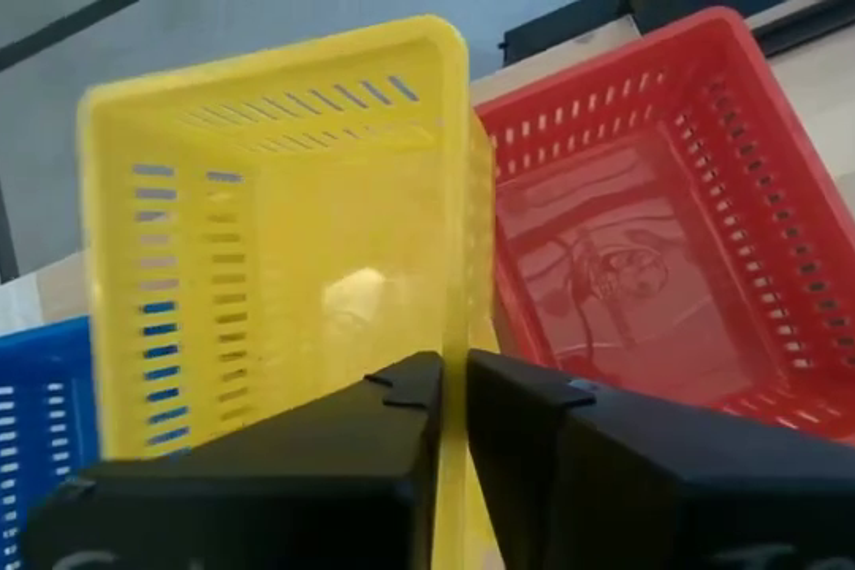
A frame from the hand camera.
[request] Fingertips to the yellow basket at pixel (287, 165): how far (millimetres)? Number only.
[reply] 104
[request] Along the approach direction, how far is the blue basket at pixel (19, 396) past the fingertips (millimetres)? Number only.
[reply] 121
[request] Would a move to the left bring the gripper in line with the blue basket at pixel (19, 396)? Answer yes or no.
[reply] yes
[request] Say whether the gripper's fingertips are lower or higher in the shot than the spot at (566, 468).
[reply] higher
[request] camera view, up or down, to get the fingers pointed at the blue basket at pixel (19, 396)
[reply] down
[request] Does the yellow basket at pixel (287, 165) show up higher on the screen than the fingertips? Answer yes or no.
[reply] yes
